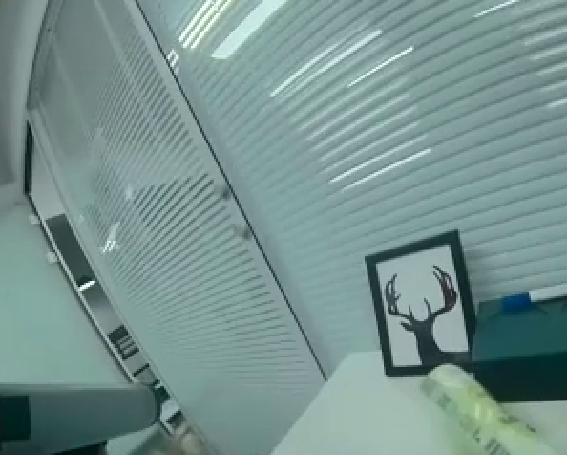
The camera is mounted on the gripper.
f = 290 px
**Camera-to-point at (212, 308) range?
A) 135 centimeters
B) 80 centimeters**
B) 80 centimeters

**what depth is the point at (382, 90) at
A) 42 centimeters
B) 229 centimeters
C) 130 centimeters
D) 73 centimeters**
A) 42 centimeters

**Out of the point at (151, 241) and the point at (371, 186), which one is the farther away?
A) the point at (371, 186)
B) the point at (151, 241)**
B) the point at (151, 241)

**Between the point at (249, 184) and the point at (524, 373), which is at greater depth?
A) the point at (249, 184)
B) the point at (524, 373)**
A) the point at (249, 184)

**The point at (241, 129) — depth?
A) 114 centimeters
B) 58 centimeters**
B) 58 centimeters

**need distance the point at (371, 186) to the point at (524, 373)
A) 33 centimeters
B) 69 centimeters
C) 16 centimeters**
A) 33 centimeters

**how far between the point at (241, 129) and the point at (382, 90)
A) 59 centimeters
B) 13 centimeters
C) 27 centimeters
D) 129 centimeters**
C) 27 centimeters

